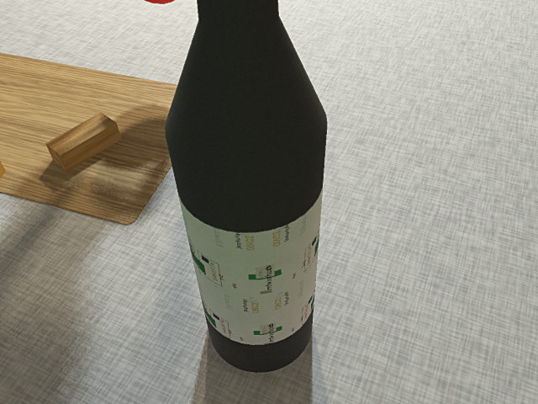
Of the block at (83, 141) and the spot at pixel (190, 98), the one farther from the camera is the block at (83, 141).
From where the picture was taken, the spot at pixel (160, 2) is about 517 mm away.
From the spot at pixel (204, 152) to the block at (83, 141) it is 314 mm.
The spot at pixel (476, 210) appears at a camera distance of 446 mm.
Between the spot at pixel (204, 152) and the spot at pixel (273, 294), the one that lies farther from the camera is the spot at pixel (273, 294).
The depth of the spot at pixel (229, 334) is 320 mm.
A straight line from the spot at pixel (229, 334) to the spot at pixel (160, 2) would be 356 mm long.
